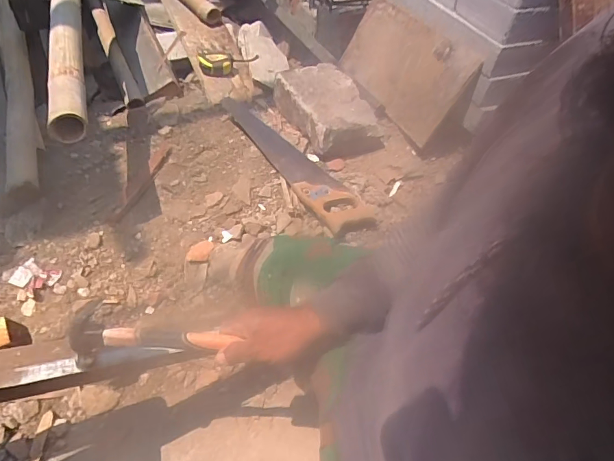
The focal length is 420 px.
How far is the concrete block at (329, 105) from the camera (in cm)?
118.4
